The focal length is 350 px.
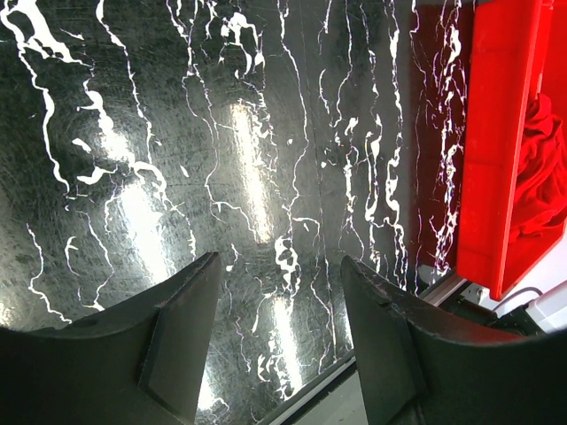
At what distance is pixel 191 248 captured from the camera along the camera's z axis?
0.278 metres

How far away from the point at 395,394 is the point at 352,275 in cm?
5.3

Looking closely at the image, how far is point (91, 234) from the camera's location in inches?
9.07

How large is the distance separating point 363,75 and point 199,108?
18.3 cm

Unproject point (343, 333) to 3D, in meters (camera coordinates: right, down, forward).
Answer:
(0.074, 0.148, 0.434)

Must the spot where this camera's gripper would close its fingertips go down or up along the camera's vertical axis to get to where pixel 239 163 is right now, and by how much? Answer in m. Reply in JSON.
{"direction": "up", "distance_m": 0.063}

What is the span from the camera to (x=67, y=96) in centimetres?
20.4

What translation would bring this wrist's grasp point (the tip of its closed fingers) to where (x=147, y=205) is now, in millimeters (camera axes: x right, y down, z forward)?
(-97, -26, 99)

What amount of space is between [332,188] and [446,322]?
0.953 feet

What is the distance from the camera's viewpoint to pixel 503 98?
43.6 cm

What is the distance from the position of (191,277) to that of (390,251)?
0.386 meters

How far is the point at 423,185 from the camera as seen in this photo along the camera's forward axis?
465mm

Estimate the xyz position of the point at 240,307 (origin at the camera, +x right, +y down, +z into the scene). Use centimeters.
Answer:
(-4.2, 8.6, 32.3)

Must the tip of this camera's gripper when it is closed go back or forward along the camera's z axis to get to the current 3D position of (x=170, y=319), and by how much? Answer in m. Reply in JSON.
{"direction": "back", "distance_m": 0.064}

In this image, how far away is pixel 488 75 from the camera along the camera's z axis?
44.6cm

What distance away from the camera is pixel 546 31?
1.855ft

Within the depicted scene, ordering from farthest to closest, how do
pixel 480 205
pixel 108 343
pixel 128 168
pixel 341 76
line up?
pixel 480 205
pixel 341 76
pixel 128 168
pixel 108 343

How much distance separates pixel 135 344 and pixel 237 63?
0.245m

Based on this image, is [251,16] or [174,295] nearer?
[174,295]

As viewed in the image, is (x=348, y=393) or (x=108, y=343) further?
(x=348, y=393)

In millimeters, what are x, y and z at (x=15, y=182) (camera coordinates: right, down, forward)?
(-157, -19, 199)

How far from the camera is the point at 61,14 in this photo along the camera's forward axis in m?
0.194

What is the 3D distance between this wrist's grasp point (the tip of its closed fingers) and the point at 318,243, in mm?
222

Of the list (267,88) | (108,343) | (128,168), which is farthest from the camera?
(267,88)

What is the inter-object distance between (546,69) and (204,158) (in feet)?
2.108

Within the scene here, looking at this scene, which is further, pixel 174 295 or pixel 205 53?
pixel 205 53

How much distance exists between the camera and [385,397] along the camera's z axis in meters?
0.084
